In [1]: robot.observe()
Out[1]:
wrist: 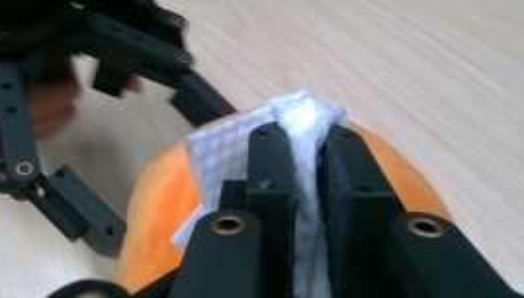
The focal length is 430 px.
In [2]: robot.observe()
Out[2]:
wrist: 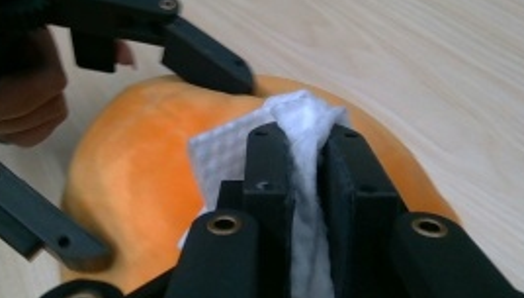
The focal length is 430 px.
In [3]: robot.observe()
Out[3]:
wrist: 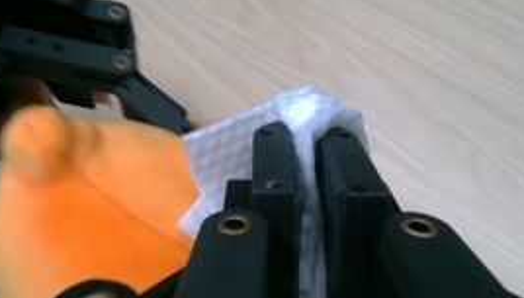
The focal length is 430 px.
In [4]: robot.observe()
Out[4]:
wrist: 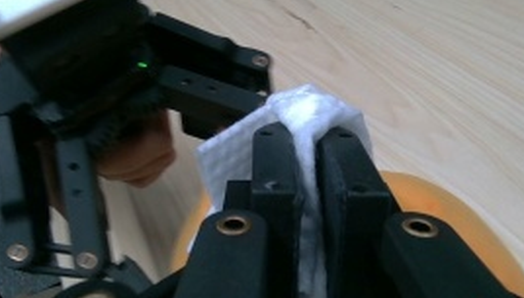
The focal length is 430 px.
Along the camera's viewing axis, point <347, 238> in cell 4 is 75 millimetres out.
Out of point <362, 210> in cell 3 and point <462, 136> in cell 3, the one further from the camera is point <462, 136> in cell 3.
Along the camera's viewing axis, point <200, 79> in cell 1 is 199 millimetres out.
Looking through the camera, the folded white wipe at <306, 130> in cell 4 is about 94 millimetres away.
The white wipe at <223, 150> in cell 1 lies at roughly 97 millimetres from the camera.
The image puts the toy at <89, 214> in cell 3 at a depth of 102 millimetres.
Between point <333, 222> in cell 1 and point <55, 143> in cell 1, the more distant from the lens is point <55, 143> in cell 1.
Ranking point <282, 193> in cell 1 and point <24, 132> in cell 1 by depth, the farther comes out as point <24, 132> in cell 1.
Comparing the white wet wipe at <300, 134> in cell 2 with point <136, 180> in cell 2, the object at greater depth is point <136, 180> in cell 2.
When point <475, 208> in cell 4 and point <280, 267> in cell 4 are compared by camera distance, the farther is point <475, 208> in cell 4.
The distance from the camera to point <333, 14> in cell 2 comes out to 298 millimetres.
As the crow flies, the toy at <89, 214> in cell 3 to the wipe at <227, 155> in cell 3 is 36 millimetres.
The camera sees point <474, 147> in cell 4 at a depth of 273 millimetres.
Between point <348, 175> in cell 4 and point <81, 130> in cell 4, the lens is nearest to point <348, 175> in cell 4.
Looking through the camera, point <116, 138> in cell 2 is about 137 millimetres away.
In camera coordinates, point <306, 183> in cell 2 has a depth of 92 millimetres.
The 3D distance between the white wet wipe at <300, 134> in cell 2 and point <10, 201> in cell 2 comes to 81 millimetres.
